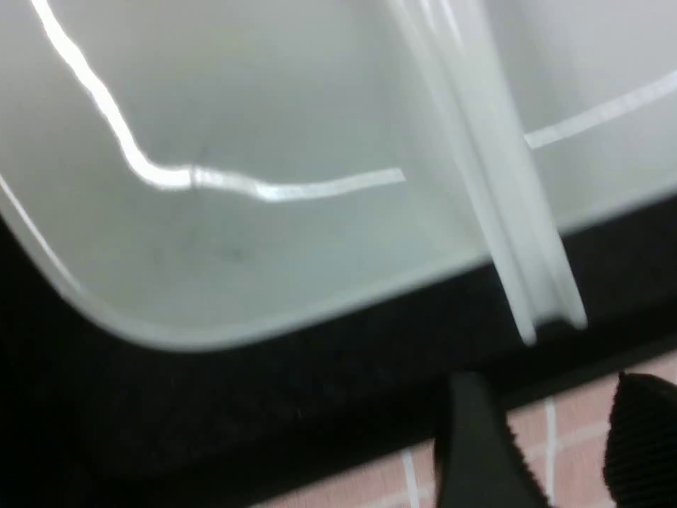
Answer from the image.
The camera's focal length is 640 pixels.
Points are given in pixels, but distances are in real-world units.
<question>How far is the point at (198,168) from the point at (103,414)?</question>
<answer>It comes to 7.0 cm.</answer>
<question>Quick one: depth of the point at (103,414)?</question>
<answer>About 16.1 cm.</answer>
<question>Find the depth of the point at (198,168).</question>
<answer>About 13.9 cm from the camera.</answer>
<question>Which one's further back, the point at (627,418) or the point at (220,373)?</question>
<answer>The point at (220,373) is the farther one.</answer>
